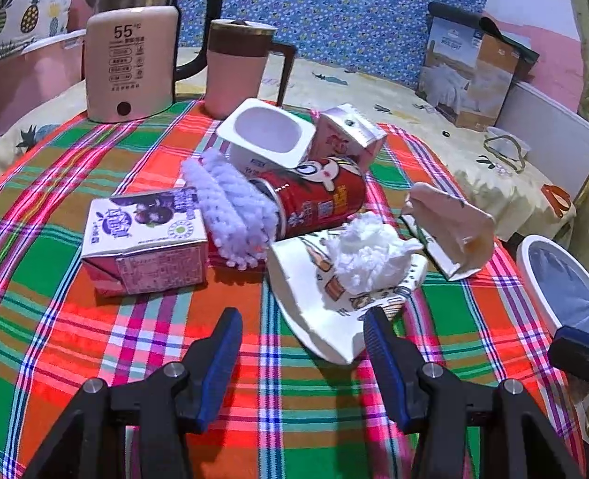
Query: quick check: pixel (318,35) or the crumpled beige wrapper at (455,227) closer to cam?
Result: The crumpled beige wrapper at (455,227).
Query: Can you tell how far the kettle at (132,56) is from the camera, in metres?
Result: Roughly 0.266 metres from the viewpoint.
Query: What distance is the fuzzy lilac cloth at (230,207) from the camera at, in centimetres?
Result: I'd say 16.5 centimetres.
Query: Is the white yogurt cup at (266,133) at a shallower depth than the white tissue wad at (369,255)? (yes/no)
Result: No.
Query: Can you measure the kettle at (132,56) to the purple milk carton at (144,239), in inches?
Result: Approximately 11.4 inches.
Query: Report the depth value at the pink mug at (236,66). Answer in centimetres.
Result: Around 31.1 centimetres.
